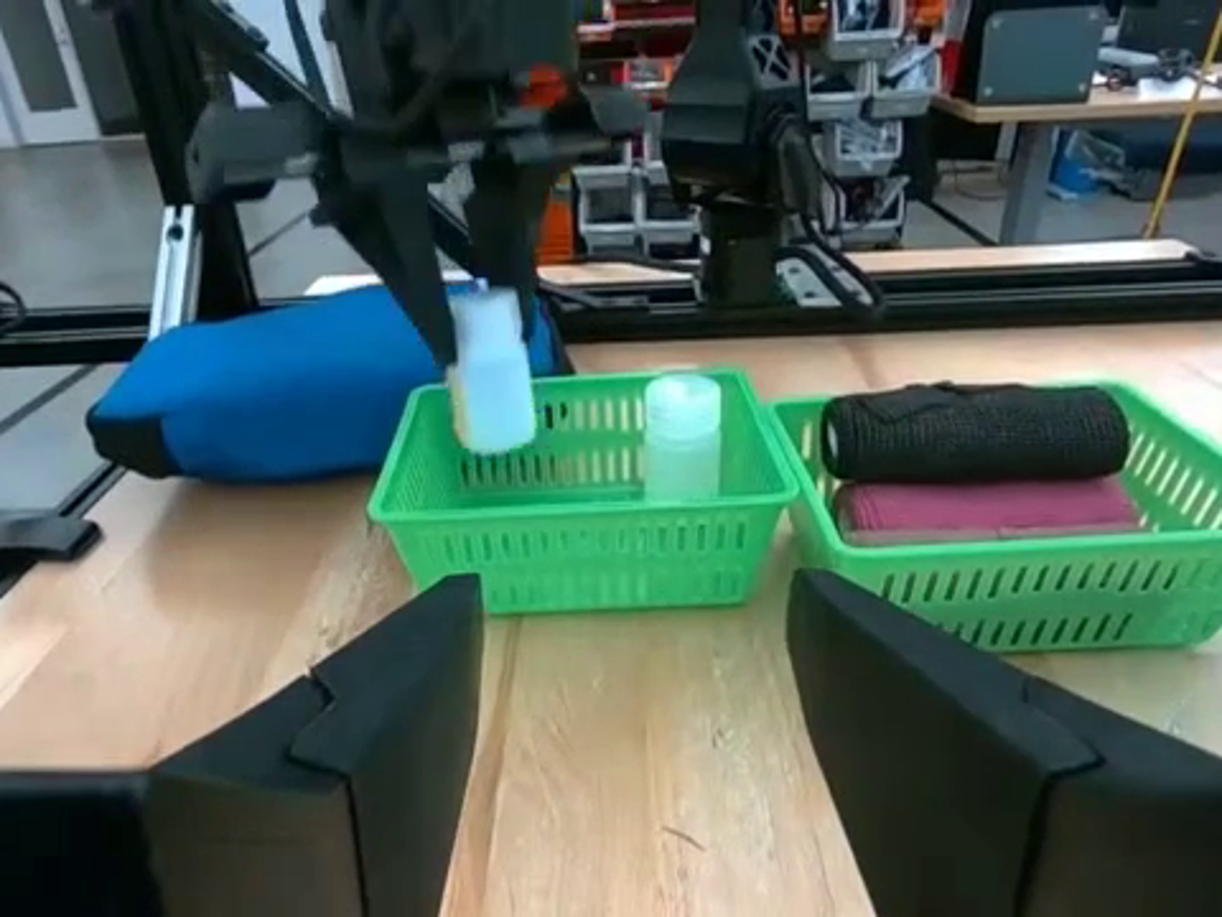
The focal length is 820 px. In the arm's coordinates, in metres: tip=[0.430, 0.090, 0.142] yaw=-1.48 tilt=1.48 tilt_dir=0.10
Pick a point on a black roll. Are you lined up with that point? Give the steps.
Black roll: at (976, 429)
Going straight down, the gripper lands: below the picture
Gap right in the picture ≈ 0.138 m
Gap up in the picture ≈ 0.186 m
Picture right, in the arm's axes = (cos(yaw), sin(yaw)) = (cos(-1.48), sin(-1.48)) = (0.091, -0.996)
Picture up, in the arm's axes = (-sin(yaw), cos(yaw)) = (0.996, 0.091)
Move = gap right · picture right + gap up · picture up = 0.138 · (0.091, -0.996) + 0.186 · (0.996, 0.091) = (0.198, -0.121) m
Target = tip + move = (0.430, 0.090) + (0.198, -0.121) = (0.628, -0.031) m
Distance to move = √(0.198² + (-0.121)²) = 0.232 m
Lined up (within 0.02 m)? 0.232 ≥ 0.02, so no
